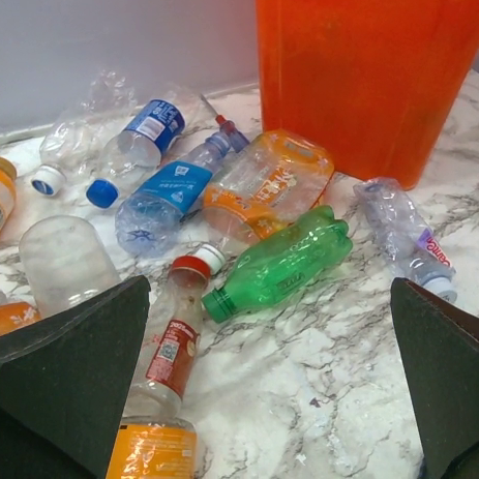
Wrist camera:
- Loading items starting from the right side of the image, is the green bottle seen at <274, 267> loaded before or after the blue-capped bottle seen at <131, 155>?
- before
- For someone being photographed and looking back at this camera, is the blue-capped bottle seen at <131, 155> on their right or left?
- right
- If the items were numbered upward starting from the bottom of the picture, which of the blue-capped bottle seen at <131, 155> or the green cap seen at <216, 302> gets the smaller number?
- the green cap
